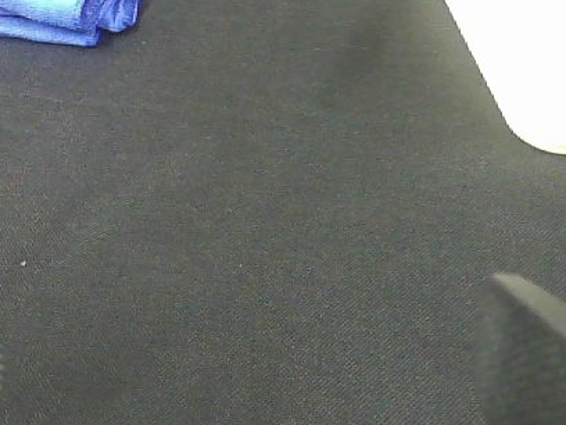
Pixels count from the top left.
Pixel (x=301, y=407) is at a depth of 36.6 cm.
Between pixel (x=179, y=43) and pixel (x=24, y=371), the nearer to the camera turns out to be pixel (x=24, y=371).
From the camera's viewpoint, the closer of pixel (x=185, y=7) and pixel (x=182, y=254) is pixel (x=182, y=254).
Pixel (x=443, y=122) is at a depth of 47.4 cm.
The distance from the camera to pixel (x=240, y=147) comes out to 46.0 cm.
